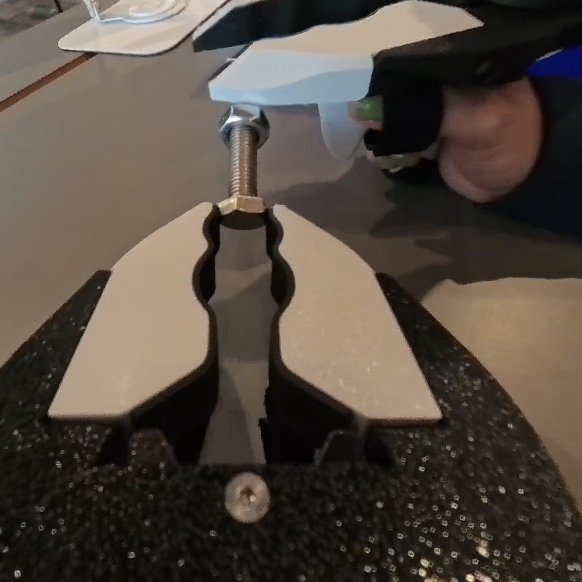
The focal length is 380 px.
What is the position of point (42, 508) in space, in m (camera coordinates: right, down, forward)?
(-0.032, 0.027, 0.050)

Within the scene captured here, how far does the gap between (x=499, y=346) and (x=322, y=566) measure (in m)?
0.159

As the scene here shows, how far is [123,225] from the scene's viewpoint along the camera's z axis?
228mm

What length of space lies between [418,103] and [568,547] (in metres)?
0.130

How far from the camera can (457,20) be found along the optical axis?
124 millimetres

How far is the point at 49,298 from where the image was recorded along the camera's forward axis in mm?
199

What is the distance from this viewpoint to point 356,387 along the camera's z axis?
0.241 ft

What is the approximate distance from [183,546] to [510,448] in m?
0.051

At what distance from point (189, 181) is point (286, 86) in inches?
5.78

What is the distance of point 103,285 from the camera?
8.5 cm

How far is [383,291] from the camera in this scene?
94mm

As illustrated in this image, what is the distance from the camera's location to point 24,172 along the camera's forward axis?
0.858 feet

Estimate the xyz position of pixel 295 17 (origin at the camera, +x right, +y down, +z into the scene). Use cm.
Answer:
(0.2, -11.4, 14.1)

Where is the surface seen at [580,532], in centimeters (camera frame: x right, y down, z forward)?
(3.7, 3.1, 6.1)

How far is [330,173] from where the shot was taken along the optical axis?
249 mm

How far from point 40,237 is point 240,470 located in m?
0.237

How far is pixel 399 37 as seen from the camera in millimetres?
119
